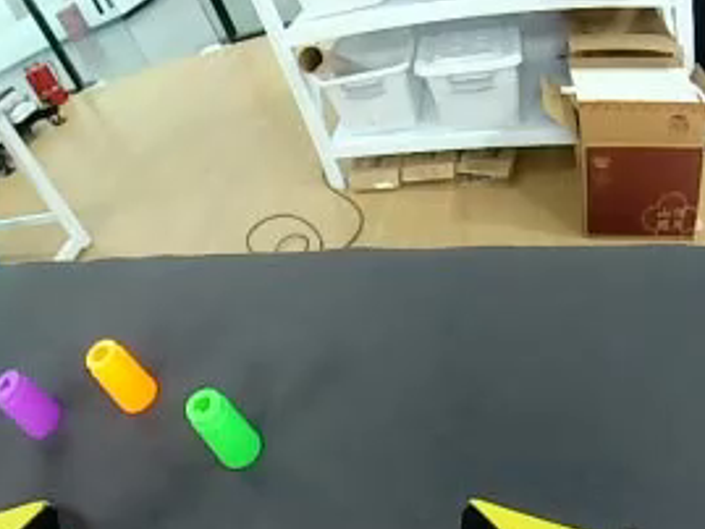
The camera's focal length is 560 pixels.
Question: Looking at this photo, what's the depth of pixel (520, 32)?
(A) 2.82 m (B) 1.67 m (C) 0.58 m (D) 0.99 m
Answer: (B) 1.67 m

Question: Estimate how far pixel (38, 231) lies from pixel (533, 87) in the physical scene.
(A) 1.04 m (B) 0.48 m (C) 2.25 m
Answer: (C) 2.25 m

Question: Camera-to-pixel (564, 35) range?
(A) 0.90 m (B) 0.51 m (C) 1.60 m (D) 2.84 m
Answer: (C) 1.60 m

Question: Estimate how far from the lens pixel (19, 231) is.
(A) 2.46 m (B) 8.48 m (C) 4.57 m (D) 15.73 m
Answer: (A) 2.46 m

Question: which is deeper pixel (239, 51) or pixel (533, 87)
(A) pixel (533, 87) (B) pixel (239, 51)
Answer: (B) pixel (239, 51)

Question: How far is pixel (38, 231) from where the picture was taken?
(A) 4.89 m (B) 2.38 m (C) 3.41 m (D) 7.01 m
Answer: (B) 2.38 m

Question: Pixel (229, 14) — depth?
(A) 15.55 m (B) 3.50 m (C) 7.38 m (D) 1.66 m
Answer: (B) 3.50 m

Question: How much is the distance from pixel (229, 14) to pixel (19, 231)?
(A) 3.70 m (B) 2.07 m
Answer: (B) 2.07 m

